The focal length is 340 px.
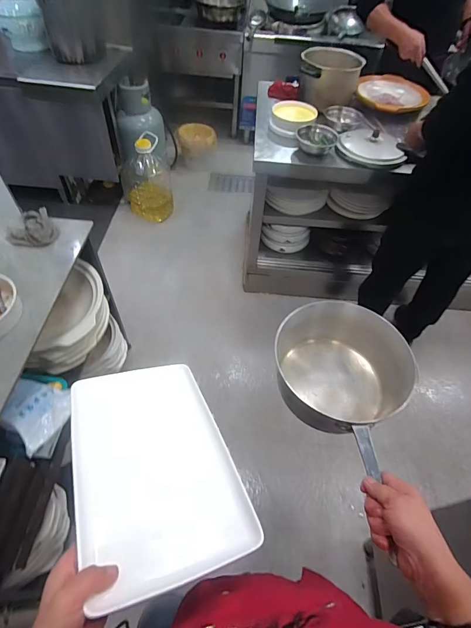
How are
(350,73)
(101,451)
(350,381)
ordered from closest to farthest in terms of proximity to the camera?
(101,451) → (350,381) → (350,73)

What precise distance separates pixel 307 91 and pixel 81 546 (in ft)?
6.07

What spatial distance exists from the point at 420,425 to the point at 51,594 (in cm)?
172.2

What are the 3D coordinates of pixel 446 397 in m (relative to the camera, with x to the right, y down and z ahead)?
(1.073, 0.425, 1.739)

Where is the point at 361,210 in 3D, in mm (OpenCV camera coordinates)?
(612, -503, 1662)

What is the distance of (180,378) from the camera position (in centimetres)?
59.5

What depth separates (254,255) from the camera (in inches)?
69.32

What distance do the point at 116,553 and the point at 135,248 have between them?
2049 mm

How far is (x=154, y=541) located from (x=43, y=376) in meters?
0.79

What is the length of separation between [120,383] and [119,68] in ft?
7.16

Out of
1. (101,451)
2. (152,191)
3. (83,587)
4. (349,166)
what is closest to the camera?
(83,587)

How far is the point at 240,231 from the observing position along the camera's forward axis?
2280mm

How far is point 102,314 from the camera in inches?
47.92

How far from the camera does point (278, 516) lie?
1349 mm

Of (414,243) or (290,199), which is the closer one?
(414,243)

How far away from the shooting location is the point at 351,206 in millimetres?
1660

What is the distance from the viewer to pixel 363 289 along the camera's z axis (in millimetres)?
1654

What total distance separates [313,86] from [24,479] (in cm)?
182.7

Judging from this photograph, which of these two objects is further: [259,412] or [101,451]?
[259,412]

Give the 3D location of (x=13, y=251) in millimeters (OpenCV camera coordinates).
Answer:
(-679, -192, 1043)

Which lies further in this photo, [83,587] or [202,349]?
[202,349]

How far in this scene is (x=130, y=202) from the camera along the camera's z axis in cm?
236.9

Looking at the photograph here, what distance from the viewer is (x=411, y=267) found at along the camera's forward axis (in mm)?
1505
